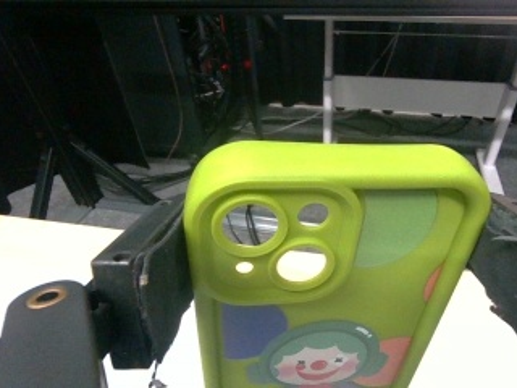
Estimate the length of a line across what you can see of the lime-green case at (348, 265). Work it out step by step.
Actual span ≈ 6.7 cm
Edge pixels: (191, 265), (464, 265)
Apparent span = 464 - 191 = 273 px
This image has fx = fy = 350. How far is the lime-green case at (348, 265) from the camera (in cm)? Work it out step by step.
Depth = focal length · actual span / apparent span = 350 · 6.7 / 273 = 8.6 cm
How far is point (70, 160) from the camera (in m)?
1.361
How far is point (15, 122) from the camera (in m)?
1.250
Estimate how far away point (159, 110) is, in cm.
145.8
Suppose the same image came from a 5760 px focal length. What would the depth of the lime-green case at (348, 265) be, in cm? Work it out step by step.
Depth = focal length · actual span / apparent span = 5760 · 6.7 / 273 = 141.4 cm
